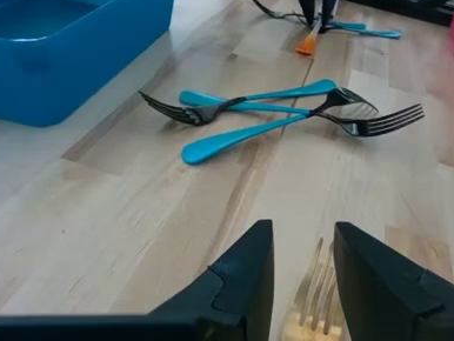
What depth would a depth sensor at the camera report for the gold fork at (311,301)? ~20.3 cm
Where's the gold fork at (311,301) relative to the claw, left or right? Right
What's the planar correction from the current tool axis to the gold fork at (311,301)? Right 1.1 cm / down 7.9 cm
